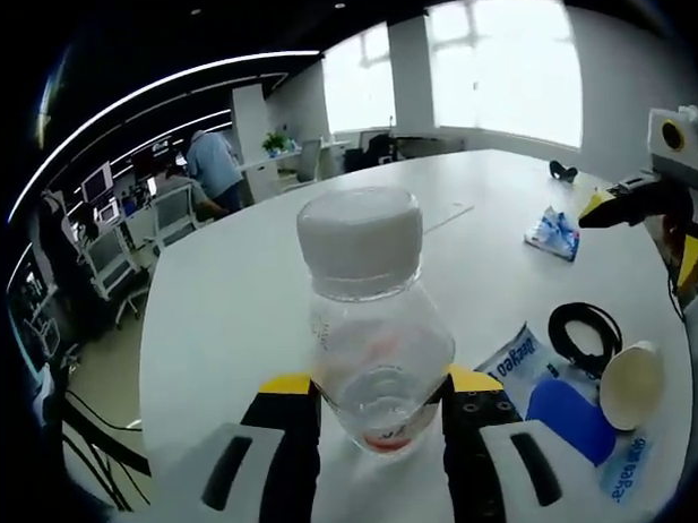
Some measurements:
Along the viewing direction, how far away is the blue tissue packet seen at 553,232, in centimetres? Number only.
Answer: 29.4
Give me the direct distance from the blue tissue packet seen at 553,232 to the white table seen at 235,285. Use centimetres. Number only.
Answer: 54.7
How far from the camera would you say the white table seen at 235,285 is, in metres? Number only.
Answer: 0.370
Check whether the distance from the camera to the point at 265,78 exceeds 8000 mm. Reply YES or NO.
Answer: NO
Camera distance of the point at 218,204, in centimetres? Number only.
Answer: 212.5
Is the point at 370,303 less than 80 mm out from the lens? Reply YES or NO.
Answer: YES
